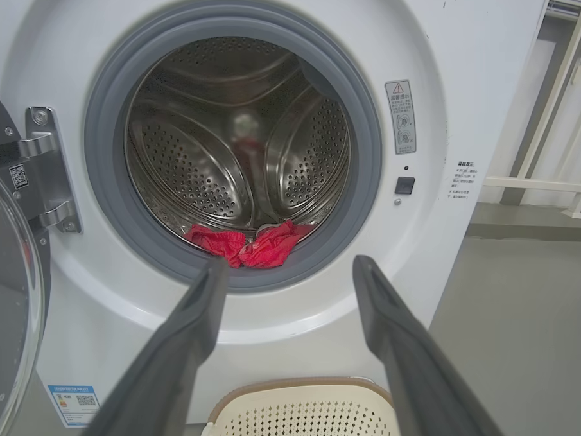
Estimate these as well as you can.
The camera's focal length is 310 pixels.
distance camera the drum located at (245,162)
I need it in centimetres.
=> approx. 73cm
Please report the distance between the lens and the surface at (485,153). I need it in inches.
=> approx. 15in
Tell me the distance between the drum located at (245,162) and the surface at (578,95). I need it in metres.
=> approx. 1.61m
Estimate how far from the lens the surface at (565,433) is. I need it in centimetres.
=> approx. 58cm
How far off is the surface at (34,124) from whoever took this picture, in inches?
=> approx. 12in
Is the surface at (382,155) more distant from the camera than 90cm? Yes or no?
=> no
